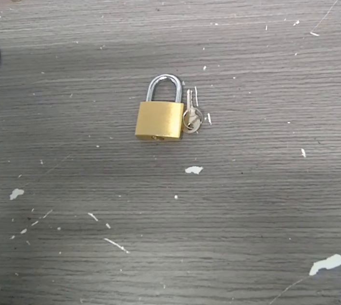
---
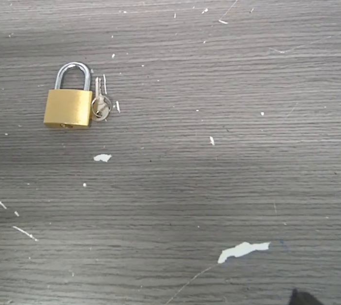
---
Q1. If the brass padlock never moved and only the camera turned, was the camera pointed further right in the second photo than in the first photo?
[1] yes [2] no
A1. 1

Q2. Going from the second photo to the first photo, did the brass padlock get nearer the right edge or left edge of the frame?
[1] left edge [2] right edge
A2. 2

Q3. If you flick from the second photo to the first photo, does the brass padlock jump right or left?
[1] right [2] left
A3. 1

